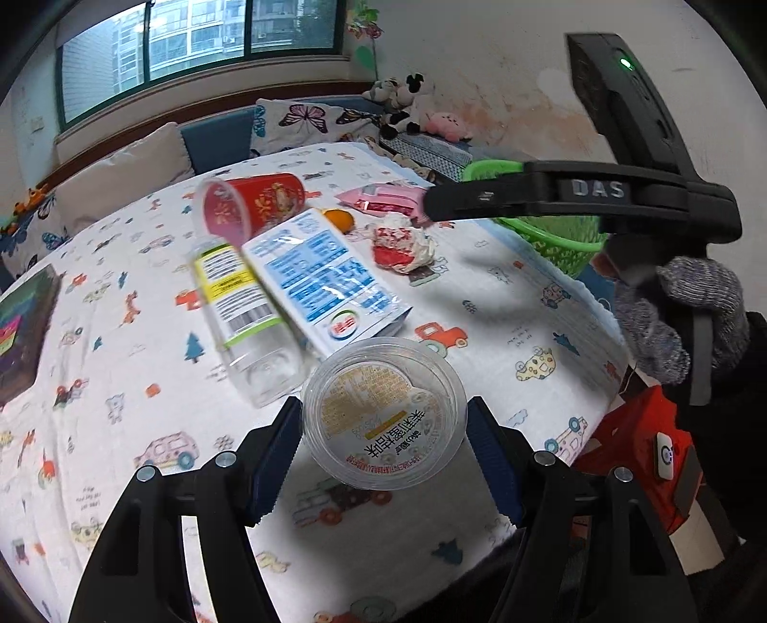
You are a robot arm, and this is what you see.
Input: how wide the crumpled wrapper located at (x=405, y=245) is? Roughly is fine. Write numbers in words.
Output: Five centimetres
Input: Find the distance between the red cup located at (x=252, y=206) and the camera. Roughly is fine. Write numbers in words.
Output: Twenty-four centimetres
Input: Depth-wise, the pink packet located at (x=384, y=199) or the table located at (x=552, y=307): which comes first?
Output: The table
